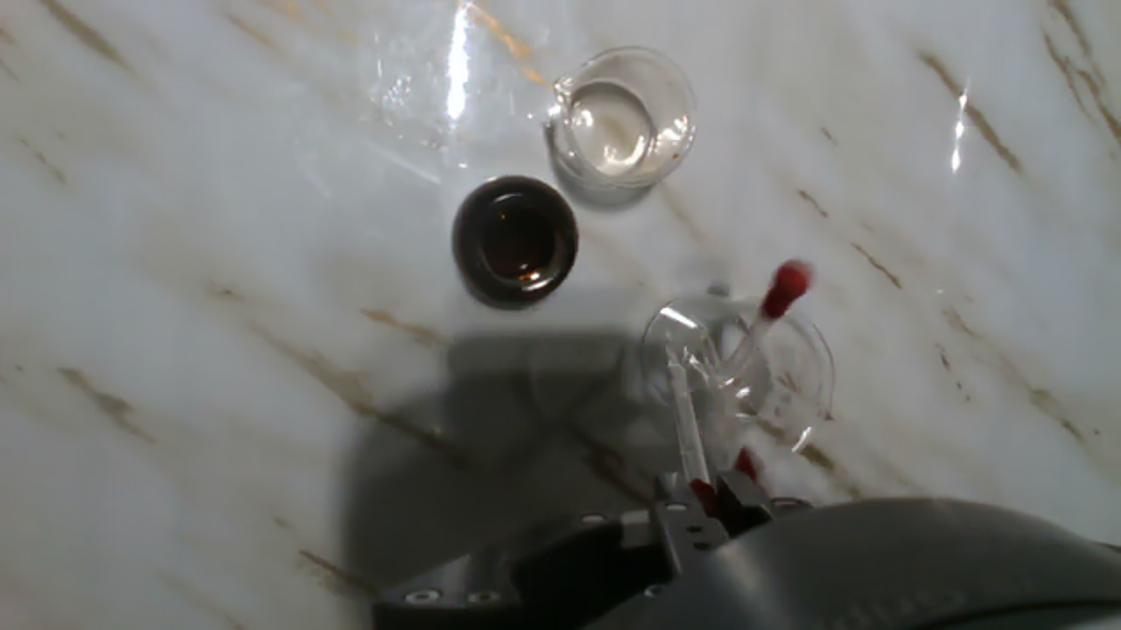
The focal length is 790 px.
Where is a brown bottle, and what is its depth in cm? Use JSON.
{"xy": [515, 221], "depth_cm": 32.4}
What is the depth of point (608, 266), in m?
0.421
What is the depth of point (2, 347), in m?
0.384
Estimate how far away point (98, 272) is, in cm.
38.5
